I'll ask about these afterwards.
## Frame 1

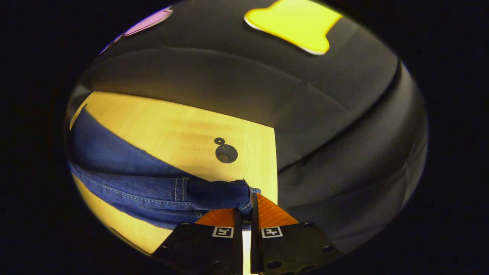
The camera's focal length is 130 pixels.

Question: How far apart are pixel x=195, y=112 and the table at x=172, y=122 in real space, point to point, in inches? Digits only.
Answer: 4

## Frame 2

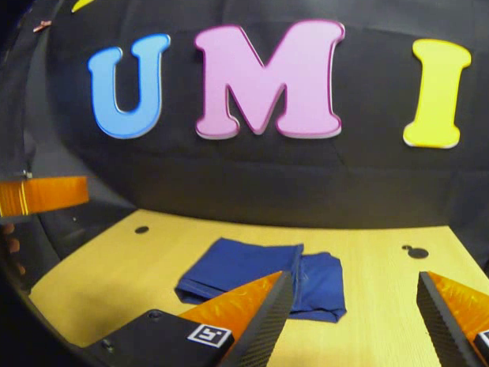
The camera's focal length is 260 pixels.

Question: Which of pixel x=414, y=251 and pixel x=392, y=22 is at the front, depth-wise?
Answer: pixel x=392, y=22

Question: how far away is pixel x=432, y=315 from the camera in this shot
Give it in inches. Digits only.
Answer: 3

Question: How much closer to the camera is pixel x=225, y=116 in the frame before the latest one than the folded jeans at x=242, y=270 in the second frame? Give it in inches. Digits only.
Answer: 3

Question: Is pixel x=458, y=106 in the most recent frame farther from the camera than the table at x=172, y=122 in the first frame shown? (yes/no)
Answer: yes

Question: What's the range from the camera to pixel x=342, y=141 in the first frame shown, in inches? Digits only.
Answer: 15

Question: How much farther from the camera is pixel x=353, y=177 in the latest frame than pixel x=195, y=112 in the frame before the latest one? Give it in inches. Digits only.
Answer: 6

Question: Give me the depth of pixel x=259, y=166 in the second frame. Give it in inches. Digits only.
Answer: 25

